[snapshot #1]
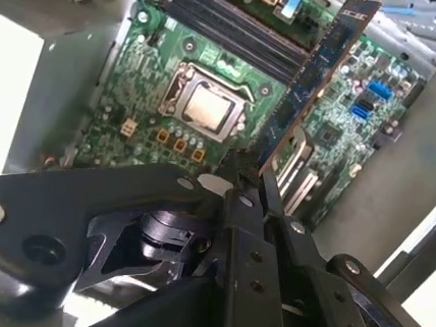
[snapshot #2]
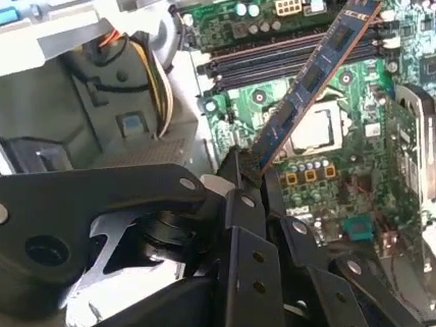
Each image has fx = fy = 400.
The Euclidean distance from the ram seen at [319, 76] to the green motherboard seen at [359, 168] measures 0.258 m.
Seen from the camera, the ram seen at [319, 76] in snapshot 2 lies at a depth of 0.143 m.
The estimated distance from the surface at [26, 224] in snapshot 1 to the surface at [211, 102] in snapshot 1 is 0.299 m.
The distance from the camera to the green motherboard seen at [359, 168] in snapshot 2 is 0.379 m.
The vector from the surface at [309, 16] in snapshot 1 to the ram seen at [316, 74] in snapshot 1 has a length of 0.213 m.
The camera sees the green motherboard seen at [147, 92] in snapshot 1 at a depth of 0.368 m.
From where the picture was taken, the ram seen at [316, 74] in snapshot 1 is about 0.145 m away.
